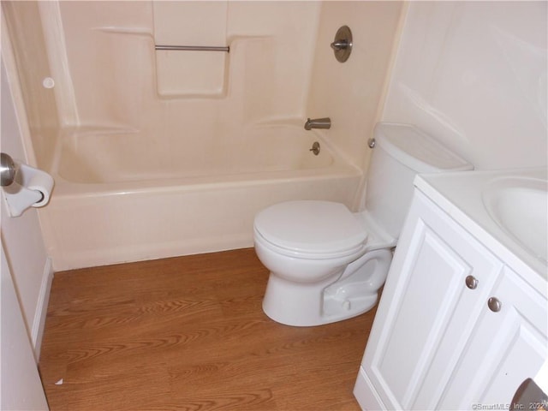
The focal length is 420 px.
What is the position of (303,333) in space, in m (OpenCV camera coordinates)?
(0.12, 0.52, 1.69)

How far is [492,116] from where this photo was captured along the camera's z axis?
1.33 m

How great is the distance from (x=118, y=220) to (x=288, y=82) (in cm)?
134

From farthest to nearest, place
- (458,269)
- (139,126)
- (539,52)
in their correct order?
(139,126), (539,52), (458,269)

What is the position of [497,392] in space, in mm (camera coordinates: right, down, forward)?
(456, 383, 860)

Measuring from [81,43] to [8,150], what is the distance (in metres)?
0.96

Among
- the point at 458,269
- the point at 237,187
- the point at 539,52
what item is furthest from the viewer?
the point at 237,187

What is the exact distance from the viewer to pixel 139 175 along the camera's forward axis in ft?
7.95

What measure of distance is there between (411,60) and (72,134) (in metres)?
1.68

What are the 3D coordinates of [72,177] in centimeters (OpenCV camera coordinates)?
(-99, -14, 207)

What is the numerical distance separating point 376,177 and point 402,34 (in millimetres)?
614

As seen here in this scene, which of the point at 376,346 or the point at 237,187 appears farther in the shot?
the point at 237,187

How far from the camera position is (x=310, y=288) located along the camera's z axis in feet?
5.41

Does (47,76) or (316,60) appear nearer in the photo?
(47,76)

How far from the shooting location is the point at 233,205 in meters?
1.95

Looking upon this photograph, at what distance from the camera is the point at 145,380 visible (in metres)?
1.44

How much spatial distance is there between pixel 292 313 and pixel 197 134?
1261 millimetres

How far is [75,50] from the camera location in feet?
6.94

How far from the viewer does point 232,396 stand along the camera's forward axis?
55.9 inches

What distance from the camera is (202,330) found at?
165 cm

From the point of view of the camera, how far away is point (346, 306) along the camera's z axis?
1.76 meters

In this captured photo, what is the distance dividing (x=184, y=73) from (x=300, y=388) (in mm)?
1722

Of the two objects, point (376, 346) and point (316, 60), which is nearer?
point (376, 346)
